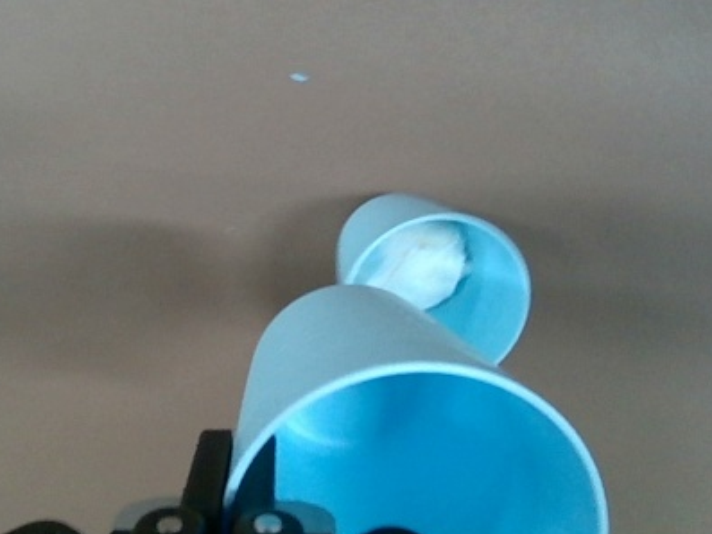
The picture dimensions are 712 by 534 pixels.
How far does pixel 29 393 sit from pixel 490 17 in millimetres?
298

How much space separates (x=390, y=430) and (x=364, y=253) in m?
0.08

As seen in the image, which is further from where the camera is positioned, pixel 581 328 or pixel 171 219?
pixel 581 328

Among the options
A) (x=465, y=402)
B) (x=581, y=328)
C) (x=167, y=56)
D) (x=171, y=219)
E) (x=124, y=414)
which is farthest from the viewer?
(x=581, y=328)

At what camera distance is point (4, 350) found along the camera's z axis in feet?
1.12

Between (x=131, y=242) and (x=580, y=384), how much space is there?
0.834ft

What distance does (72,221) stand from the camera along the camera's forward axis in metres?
0.33

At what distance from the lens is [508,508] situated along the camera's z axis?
0.18 m

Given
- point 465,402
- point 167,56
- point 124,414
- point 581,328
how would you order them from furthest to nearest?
point 581,328 > point 124,414 > point 167,56 > point 465,402

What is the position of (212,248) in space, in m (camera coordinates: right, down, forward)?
(-0.072, -0.009, 0.342)

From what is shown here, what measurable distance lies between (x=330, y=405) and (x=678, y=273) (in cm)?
24.5

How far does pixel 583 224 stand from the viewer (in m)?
0.37

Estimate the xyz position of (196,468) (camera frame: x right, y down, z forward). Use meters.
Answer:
(-0.033, 0.041, 0.142)

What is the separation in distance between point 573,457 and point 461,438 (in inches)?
2.15

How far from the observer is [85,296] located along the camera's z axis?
33.9 centimetres

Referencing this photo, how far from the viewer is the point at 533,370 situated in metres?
0.39

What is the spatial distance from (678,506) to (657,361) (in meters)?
0.10

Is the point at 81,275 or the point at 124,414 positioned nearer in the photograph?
the point at 81,275

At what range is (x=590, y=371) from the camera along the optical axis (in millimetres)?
399

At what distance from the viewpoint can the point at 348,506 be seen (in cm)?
20.5

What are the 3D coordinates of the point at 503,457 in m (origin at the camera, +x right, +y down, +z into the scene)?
(0.037, 0.049, 0.185)

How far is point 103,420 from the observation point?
0.36 meters

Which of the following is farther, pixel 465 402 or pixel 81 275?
pixel 81 275
